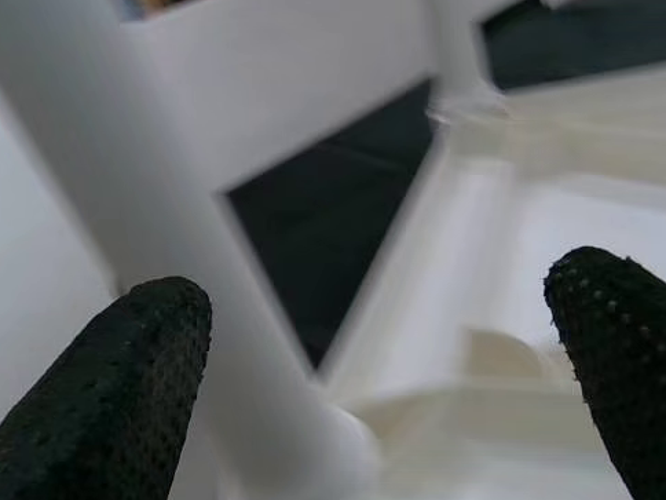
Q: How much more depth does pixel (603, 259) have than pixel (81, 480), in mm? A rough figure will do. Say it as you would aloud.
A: thirty-two millimetres
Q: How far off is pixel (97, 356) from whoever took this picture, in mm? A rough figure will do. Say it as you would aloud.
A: seventy-two millimetres
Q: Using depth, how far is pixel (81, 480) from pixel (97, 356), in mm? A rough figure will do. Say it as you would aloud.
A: seventeen millimetres
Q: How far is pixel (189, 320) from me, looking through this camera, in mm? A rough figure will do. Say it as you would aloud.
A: ninety millimetres
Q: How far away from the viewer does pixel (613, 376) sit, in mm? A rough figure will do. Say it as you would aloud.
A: seventy-nine millimetres
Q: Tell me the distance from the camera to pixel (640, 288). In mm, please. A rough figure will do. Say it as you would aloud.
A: eighty millimetres
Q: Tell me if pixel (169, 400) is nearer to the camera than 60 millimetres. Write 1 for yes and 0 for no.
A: 0
